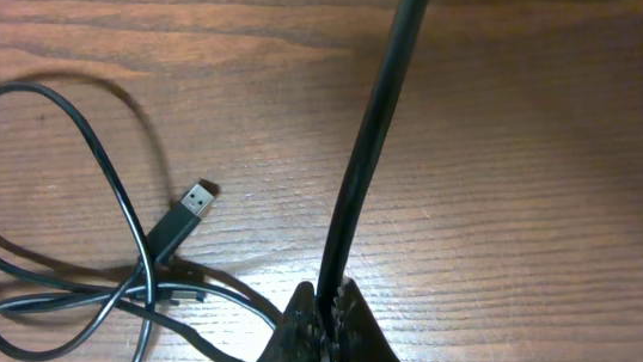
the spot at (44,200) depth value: 7.8 inches
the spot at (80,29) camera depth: 7.6 inches
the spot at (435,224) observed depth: 7.5 inches
